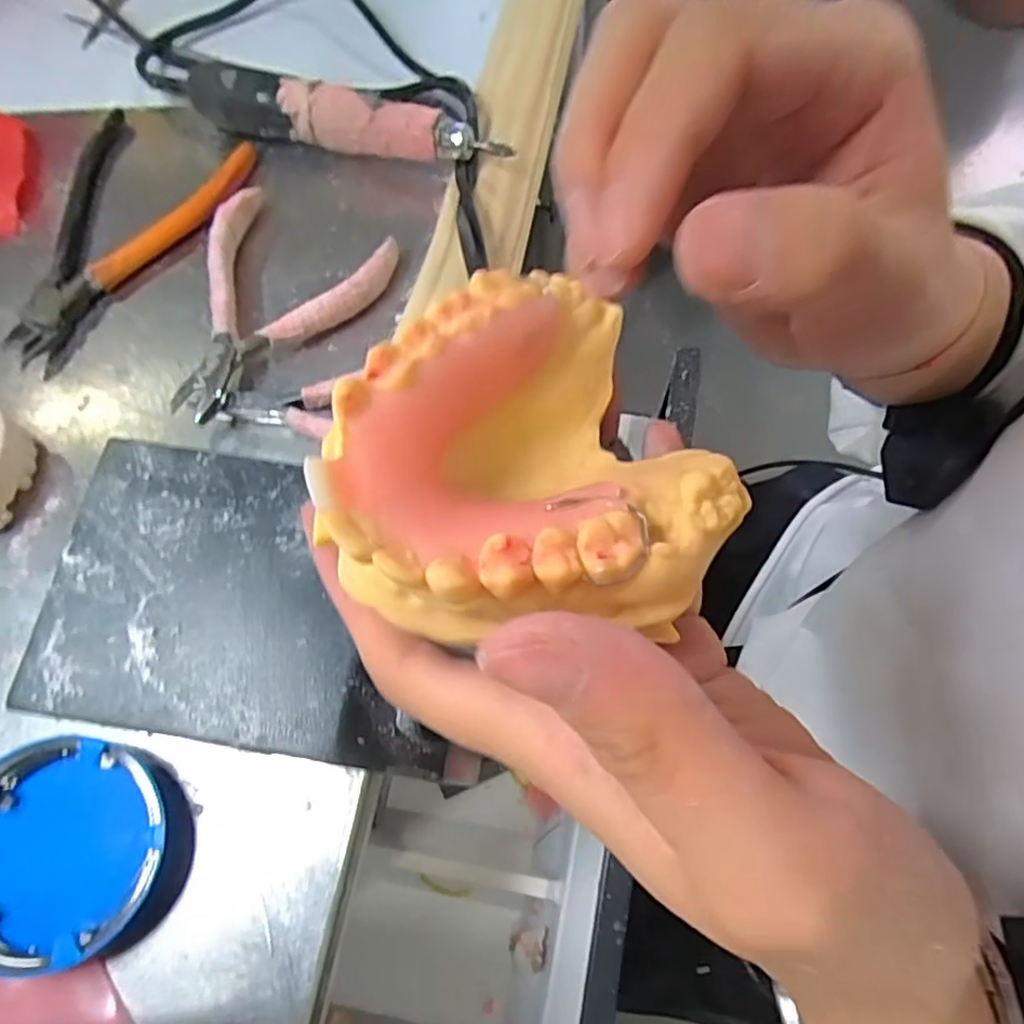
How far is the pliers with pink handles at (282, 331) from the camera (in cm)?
30.0
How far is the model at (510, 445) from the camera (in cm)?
11.7
